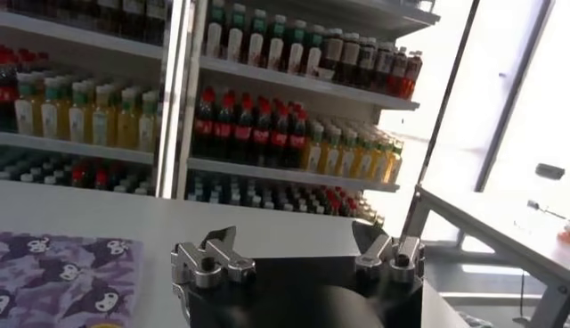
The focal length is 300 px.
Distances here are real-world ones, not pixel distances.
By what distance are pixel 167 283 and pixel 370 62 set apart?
1060 millimetres

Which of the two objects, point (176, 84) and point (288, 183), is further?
point (288, 183)

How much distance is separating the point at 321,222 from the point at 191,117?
63.2cm

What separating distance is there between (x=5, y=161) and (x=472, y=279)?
2.685 meters

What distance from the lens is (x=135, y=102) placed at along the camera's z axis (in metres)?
1.015

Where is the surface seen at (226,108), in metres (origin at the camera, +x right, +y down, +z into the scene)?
(-0.224, -0.214, 1.070)

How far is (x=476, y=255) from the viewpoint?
239.1 cm

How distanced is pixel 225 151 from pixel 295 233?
648mm

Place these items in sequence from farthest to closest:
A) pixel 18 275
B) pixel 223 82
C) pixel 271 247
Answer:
pixel 223 82
pixel 271 247
pixel 18 275

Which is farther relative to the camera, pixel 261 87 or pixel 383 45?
pixel 261 87

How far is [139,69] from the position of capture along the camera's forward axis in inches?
50.06

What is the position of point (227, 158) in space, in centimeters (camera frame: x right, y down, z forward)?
(-23.1, -3.5, 112.2)

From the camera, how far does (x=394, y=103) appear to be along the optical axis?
1185 millimetres

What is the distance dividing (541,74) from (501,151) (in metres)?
0.561

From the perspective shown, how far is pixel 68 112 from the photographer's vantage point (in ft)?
3.197

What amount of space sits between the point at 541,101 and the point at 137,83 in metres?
2.571

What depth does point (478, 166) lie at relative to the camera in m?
2.184

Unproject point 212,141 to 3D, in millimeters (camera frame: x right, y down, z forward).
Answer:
(-280, -96, 1088)

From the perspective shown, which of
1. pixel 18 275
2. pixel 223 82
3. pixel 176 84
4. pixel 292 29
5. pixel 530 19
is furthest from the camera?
pixel 530 19

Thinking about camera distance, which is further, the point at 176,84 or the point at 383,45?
the point at 383,45

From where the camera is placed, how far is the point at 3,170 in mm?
1018

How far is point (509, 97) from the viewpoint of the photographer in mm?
2015

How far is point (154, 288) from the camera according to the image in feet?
1.118
